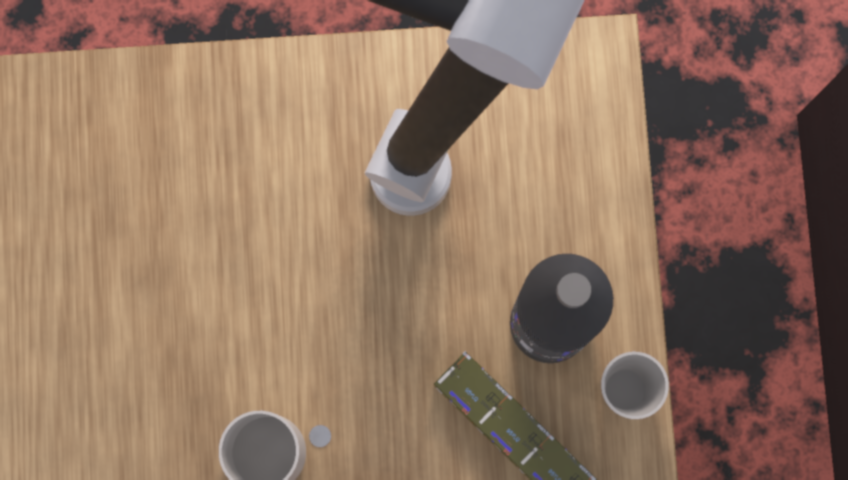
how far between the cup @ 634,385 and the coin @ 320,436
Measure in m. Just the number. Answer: 0.34
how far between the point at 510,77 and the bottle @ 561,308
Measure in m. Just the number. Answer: 0.47
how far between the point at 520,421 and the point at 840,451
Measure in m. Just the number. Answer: 0.80
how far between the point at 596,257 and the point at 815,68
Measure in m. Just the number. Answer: 0.85
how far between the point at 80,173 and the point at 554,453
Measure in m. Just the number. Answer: 0.60
